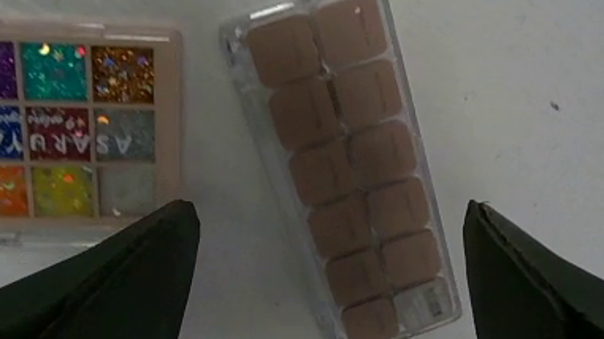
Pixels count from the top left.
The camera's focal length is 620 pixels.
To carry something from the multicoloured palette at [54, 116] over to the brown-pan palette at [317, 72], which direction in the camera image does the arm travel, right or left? right
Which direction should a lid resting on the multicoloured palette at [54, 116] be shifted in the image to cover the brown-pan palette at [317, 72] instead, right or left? right
